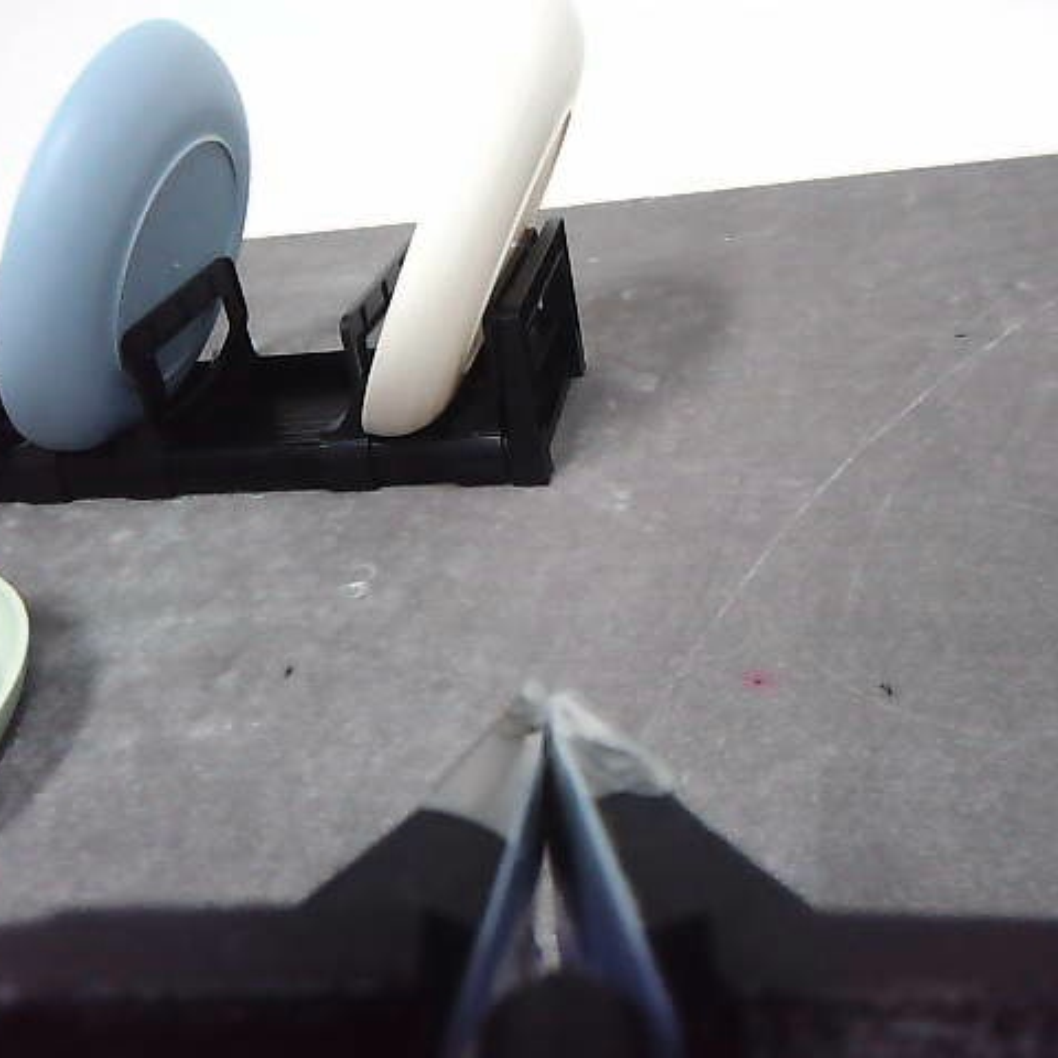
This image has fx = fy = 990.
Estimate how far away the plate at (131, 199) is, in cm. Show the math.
Physical size ≈ 17.3 cm
Edge pixels: (9, 415), (220, 58)
Size in pixels = sqrt((220 - 9)^2 + (415 - 58)^2) = 415 px
Depth = focal length * physical size / size in pixels = 990 * 17.3 / 415 = 41.3 cm
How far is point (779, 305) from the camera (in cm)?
54.1
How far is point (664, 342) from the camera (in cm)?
52.6
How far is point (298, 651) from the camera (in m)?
0.352
